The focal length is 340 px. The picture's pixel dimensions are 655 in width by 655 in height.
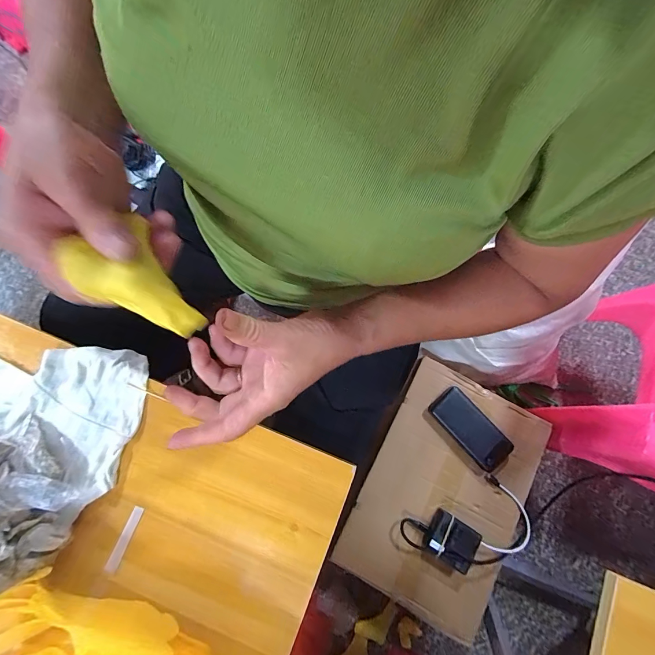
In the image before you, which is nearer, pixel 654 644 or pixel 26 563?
pixel 26 563

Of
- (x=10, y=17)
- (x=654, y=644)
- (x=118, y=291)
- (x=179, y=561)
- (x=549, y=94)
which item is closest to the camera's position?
(x=549, y=94)

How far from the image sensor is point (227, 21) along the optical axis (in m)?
0.163

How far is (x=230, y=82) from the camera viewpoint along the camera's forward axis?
18.0 cm

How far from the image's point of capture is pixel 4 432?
0.335m

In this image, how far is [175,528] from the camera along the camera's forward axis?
331mm

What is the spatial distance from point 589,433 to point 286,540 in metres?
0.612

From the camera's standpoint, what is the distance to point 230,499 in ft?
1.099

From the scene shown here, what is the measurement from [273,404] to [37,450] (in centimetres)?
24.9

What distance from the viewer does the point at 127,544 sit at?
32.4 centimetres

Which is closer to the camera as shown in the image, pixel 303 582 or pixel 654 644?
pixel 303 582

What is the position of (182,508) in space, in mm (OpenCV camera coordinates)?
(-141, 176, 331)

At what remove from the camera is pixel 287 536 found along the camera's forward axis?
330 millimetres

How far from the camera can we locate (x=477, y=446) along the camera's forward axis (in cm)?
63.6

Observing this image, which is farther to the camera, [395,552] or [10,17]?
[10,17]

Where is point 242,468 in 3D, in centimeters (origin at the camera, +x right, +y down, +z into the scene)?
(-8.6, 14.2, 34.1)

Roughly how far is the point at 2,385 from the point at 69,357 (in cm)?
7.3

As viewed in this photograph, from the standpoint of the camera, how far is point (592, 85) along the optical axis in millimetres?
133

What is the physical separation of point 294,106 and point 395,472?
2.112 ft

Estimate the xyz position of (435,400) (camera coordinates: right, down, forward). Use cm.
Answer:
(21.3, 14.3, 66.8)

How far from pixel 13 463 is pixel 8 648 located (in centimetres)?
14.1

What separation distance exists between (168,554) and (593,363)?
102.8 centimetres

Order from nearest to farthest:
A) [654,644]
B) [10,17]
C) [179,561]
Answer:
[179,561]
[654,644]
[10,17]
